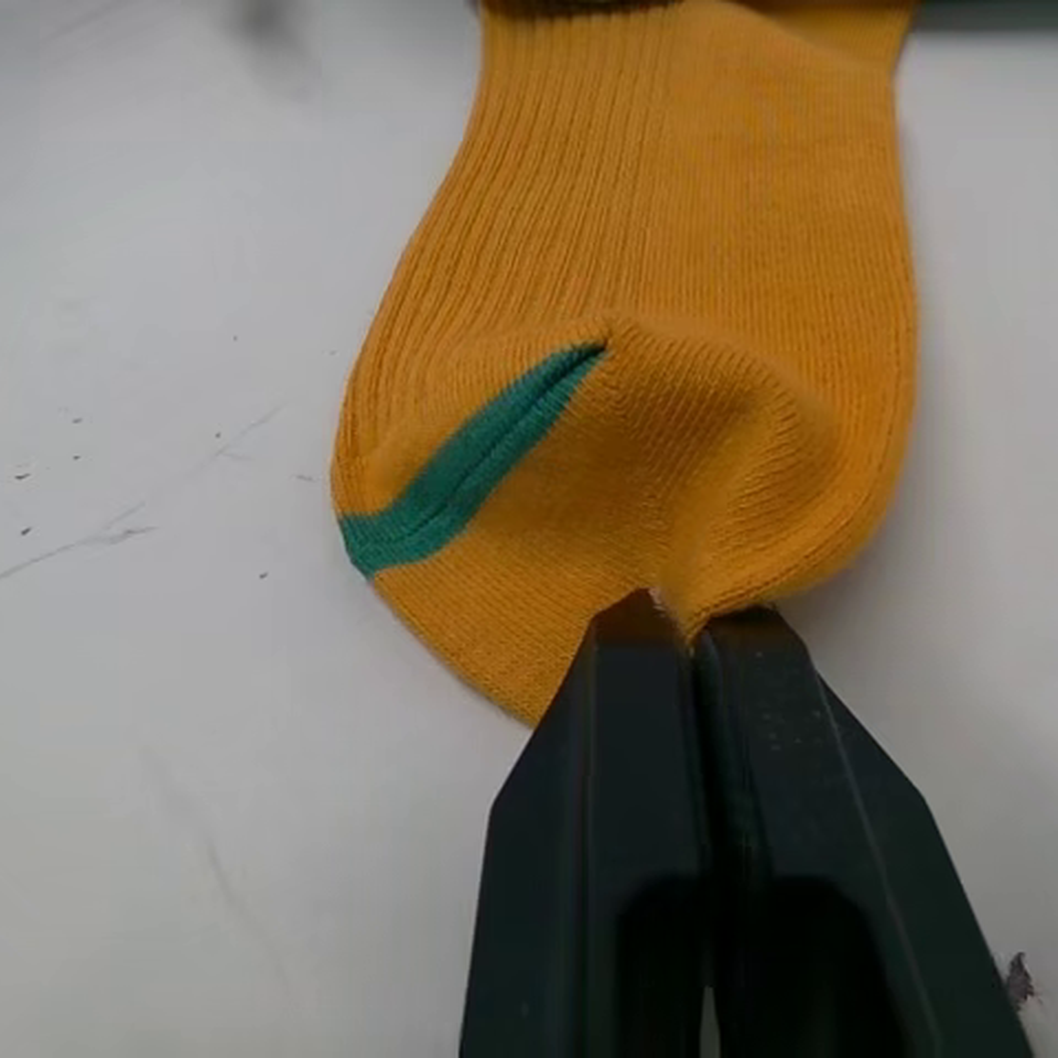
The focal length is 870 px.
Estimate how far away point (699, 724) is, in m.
0.076
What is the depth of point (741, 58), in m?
0.155
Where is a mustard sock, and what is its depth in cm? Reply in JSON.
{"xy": [631, 380], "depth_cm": 9.1}
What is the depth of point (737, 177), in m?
0.139
